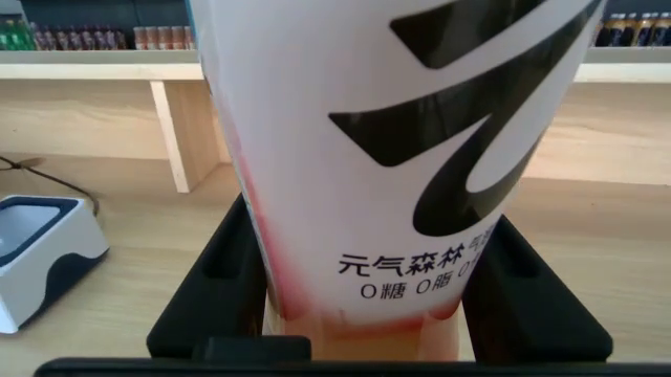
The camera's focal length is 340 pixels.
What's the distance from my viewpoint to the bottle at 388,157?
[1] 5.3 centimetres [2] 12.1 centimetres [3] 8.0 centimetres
1
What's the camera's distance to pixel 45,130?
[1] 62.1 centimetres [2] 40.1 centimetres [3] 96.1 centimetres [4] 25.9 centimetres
1
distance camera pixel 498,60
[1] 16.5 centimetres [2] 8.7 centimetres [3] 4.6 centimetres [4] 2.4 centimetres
3
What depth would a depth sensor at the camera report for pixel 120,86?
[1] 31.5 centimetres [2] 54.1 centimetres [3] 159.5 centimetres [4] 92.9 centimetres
2
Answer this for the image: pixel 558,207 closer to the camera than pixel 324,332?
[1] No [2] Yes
1
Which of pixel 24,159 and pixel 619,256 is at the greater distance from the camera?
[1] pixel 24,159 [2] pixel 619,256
1
